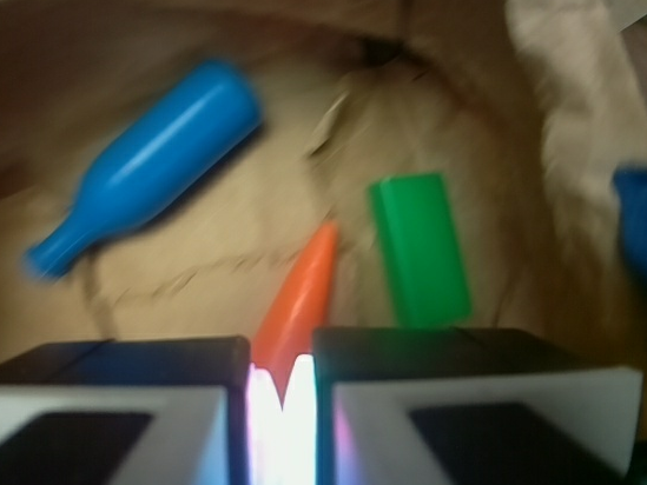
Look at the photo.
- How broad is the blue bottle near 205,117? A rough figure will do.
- Around 31 millimeters
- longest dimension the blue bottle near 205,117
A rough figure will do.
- Around 111 millimeters
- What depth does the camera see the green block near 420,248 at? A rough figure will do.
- Around 152 millimeters
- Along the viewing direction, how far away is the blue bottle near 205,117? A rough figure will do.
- Around 143 millimeters
